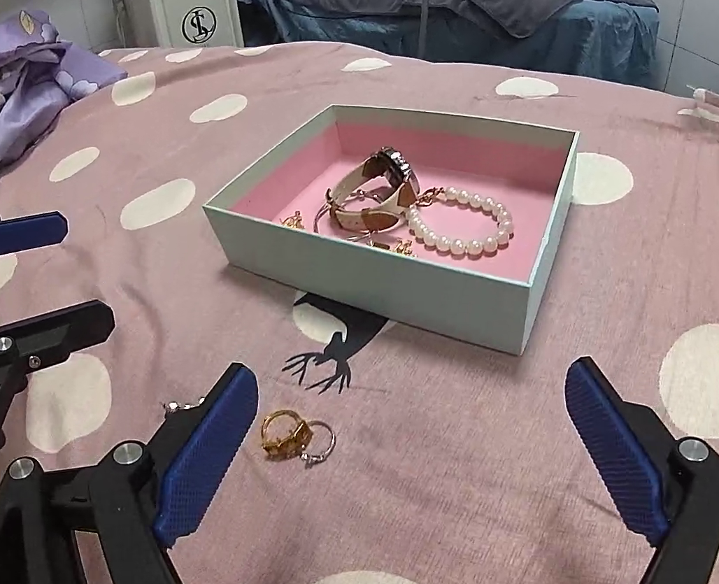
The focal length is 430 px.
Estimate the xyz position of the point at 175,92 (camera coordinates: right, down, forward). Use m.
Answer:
(-0.265, -0.266, 0.511)

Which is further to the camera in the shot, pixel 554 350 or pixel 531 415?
pixel 554 350

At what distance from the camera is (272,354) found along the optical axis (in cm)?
22.7

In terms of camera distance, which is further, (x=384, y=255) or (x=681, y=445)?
(x=384, y=255)

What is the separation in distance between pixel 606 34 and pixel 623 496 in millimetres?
981

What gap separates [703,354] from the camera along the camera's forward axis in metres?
0.163

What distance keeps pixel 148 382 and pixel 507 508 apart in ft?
0.628

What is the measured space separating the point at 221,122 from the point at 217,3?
1212mm

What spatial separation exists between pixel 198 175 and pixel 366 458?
29.2 cm

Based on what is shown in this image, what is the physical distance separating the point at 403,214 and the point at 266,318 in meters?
0.116

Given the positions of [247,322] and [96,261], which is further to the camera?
[96,261]

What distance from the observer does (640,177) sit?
0.866ft

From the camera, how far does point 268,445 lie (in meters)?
0.180

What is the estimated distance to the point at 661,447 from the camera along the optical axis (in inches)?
2.65

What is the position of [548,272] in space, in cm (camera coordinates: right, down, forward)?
(9.9, -0.9, 21.1)

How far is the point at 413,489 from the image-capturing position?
16.1 centimetres

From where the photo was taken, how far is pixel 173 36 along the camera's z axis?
119.5 centimetres

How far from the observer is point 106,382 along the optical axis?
21.8 cm

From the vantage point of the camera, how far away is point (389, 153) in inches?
10.82

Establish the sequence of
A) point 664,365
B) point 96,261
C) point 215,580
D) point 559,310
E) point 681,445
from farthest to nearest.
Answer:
1. point 96,261
2. point 559,310
3. point 664,365
4. point 215,580
5. point 681,445

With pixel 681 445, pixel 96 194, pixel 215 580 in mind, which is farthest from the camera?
pixel 96 194

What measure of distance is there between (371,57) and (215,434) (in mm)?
545

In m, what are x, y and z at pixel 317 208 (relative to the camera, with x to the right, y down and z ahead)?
(-0.031, -0.061, 0.313)
